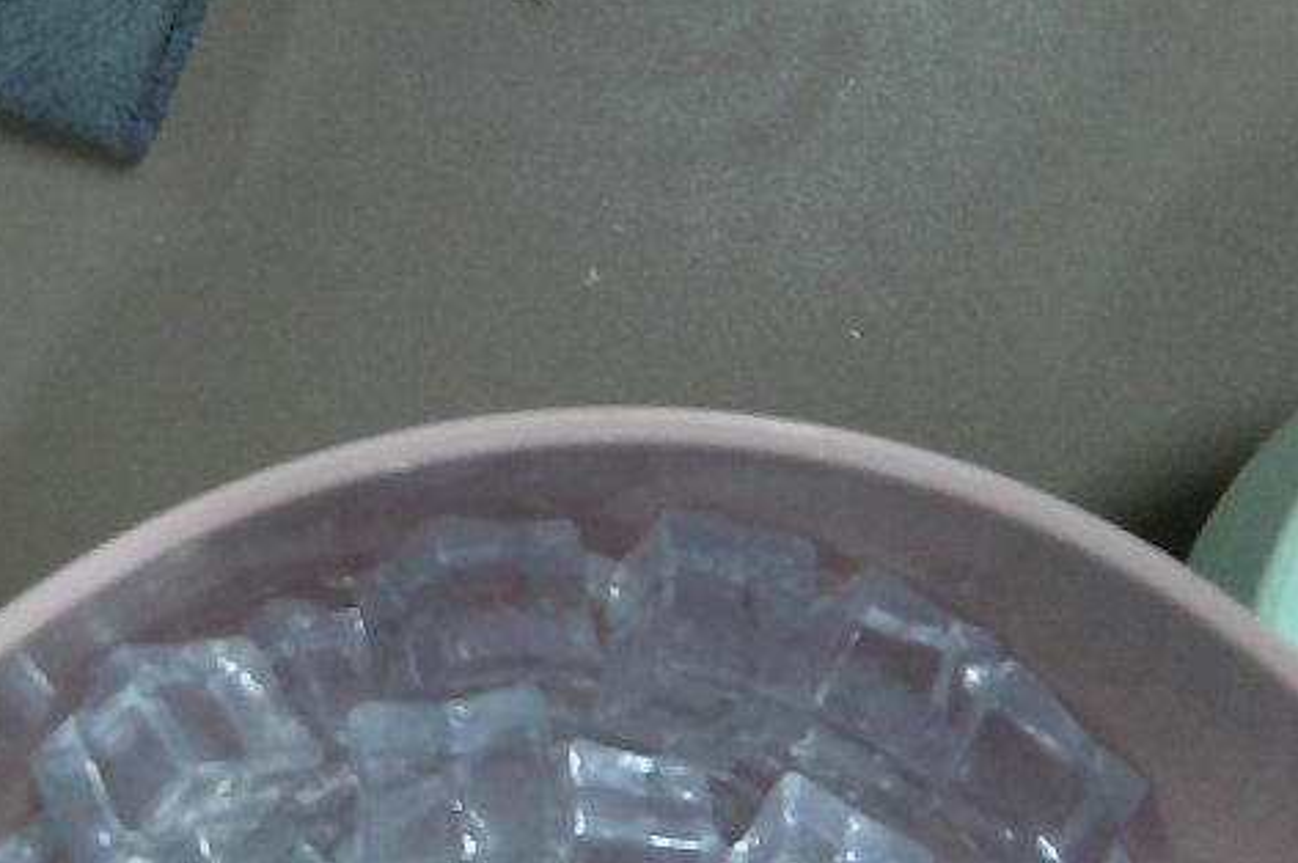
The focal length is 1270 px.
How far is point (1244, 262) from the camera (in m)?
0.222
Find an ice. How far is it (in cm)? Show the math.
Location: (182, 746)
Opposite edges: (53, 820), (273, 689)
Apparent size = sqrt((273 - 53)**2 + (820 - 689)**2) = 256 px
True size ~ 3.0 cm
Distance = focal length * true size / apparent size = 1270 * 3.0 / 256 = 14.9 cm
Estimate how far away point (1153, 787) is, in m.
0.156
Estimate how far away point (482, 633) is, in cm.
15.8
